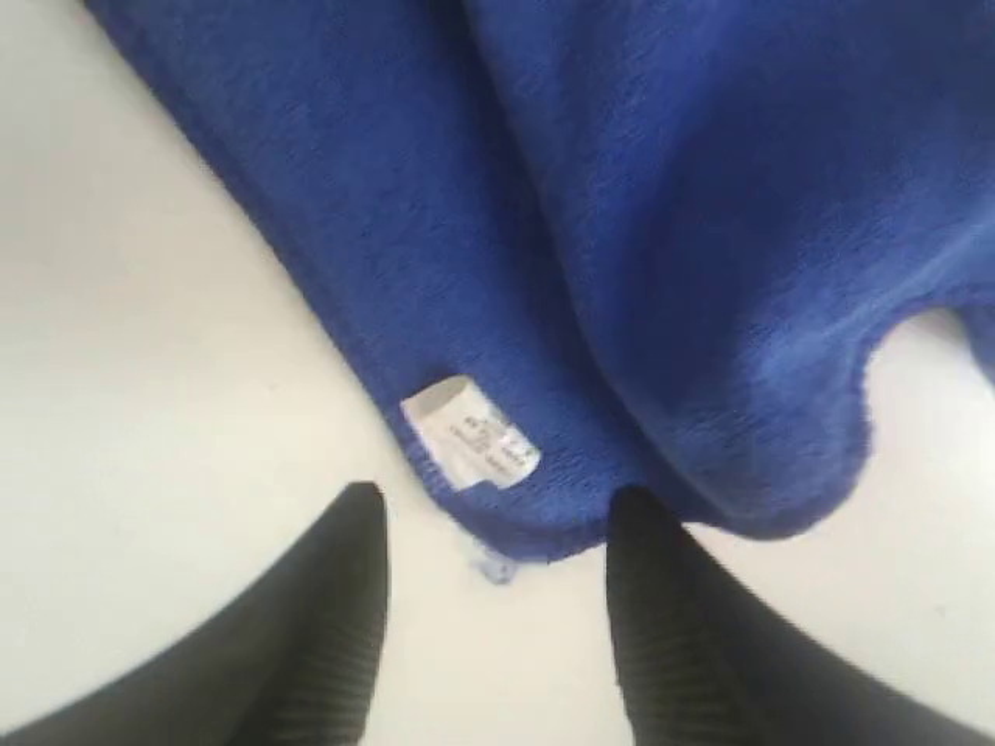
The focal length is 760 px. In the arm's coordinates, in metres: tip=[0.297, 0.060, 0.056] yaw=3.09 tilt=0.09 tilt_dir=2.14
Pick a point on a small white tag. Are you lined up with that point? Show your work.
Small white tag: pixel (470, 440)
Where the gripper would land: (480, 405)
Error right in the picture ≈ -0.003 m
Error up in the picture ≈ -0.008 m
Picture right, in the arm's axes = (cos(yaw), sin(yaw)) = (cos(3.09), sin(3.09)) = (-0.999, 0.052)
Picture up, in the arm's axes = (-sin(yaw), cos(yaw)) = (-0.052, -0.999)
Move = error right × picture right + error up × picture up = -0.003 × (-0.999, 0.052) + (-0.008) × (-0.052, -0.999) = (0.003, 0.008) m
Goal = tip + move = (0.297, 0.060) + (0.003, 0.008) = (0.300, 0.068) m
Distance to move = √(0.003² + 0.008²) = 0.009 m
Lined up (within 0.02 m)? 0.009 < 0.02, so yes
